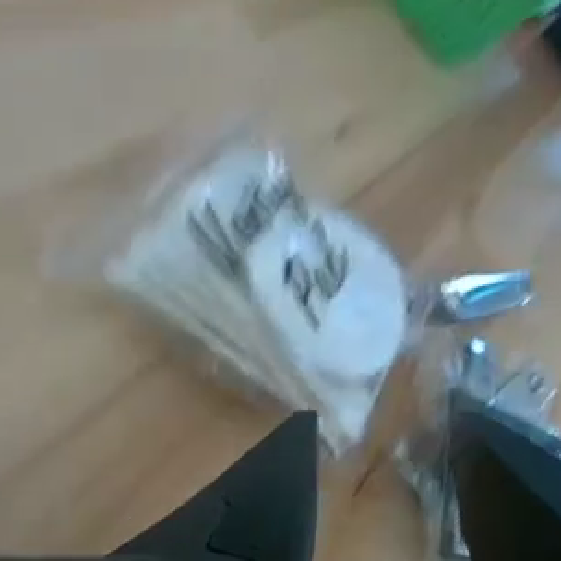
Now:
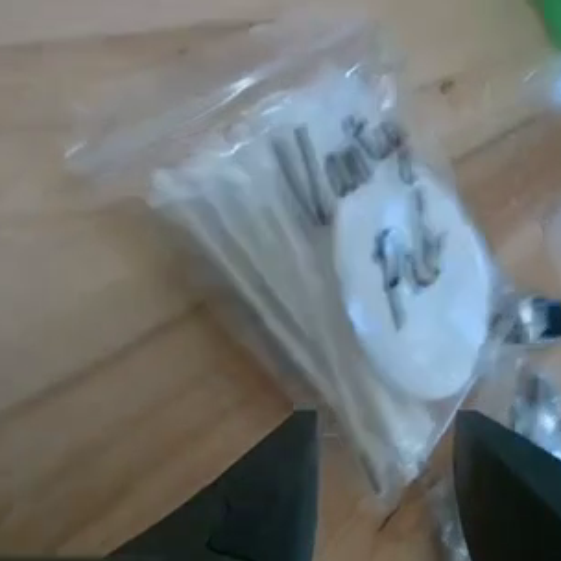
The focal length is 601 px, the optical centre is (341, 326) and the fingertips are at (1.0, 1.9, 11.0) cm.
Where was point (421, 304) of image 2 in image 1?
[333, 307]
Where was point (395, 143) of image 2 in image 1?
[288, 194]
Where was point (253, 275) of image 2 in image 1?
[195, 318]
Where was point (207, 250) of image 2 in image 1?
[157, 307]
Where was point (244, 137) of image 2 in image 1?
[167, 221]
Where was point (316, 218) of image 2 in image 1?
[229, 265]
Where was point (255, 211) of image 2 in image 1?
[184, 271]
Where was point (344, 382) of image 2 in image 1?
[286, 380]
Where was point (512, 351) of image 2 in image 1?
[445, 328]
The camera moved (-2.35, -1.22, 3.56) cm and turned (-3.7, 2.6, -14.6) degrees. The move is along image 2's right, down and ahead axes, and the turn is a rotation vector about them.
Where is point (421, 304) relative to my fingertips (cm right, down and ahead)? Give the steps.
Same point in image 1: (333, 307)
Lens distortion: small
With the camera's turn undone = (333, 307) rotated by (3.7, -2.6, 14.6) degrees = (316, 263)
Parallax in x = 316 - 421 = -105 px
Pixels from centre = 316 - 341 = -25 px
Depth = (focal length × move right - pixels from centre × move ahead) / parallax = (601 × (-2.35) - (-25) × 3.56) / (-105) = (-1412.35 - (-89)) / (-105) = -1323.35 / (-105) = 12.6 cm
Right of the camera = (x - centre x) × depth / focal length = (421 - 341) × 12.6 / 601 = 1.7 cm
Down from the camera = (y - centre y) × depth / focal length = (304 - 326) × 12.6 / 601 = -0.5 cm
From the fingertips = (right, down, depth) - fingertips = (1.7, -0.5, 12.6) - (1.0, 1.9, 11.0) = (0.7, -2.4, 1.6) cm
Is that point where the fingertips would close? no
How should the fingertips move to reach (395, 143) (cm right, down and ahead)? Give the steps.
Same point in image 1: (288, 194)
Lens distortion: small
With the camera's turn undone = (288, 194) rotated by (3.7, -2.6, 14.6) degrees = (300, 140)
Parallax in x = 300 - 395 = -95 px
Pixels from centre = 300 - 341 = -41 px
Depth = (focal length × move right - pixels from centre × move ahead) / parallax = (601 × (-2.35) - (-41) × 3.56) / (-95) = (-1412.35 - (-145.96)) / (-95) = -1266.39 / (-95) = 13.3 cm
Right of the camera = (x - centre x) × depth / focal length = (395 - 341) × 13.3 / 601 = 1.2 cm
Down from the camera = (y - centre y) × depth / focal length = (143 - 326) × 13.3 / 601 = -4.0 cm
From the fingertips = (right, down, depth) - fingertips = (1.2, -4.0, 13.3) - (1.0, 1.9, 11.0) = (0.2, -5.9, 2.3) cm
Is that point where the fingertips would close? no
